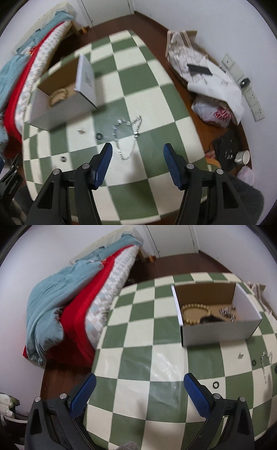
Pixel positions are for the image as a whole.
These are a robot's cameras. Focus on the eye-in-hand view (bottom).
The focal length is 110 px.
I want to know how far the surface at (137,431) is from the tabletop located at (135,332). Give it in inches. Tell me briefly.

Roughly 9.1 inches in a straight line.

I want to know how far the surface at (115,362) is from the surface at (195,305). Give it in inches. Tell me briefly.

Roughly 9.7 inches in a straight line.

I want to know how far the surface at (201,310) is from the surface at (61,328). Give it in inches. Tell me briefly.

Roughly 20.4 inches in a straight line.

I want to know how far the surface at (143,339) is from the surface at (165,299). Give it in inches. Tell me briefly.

Roughly 5.8 inches in a straight line.

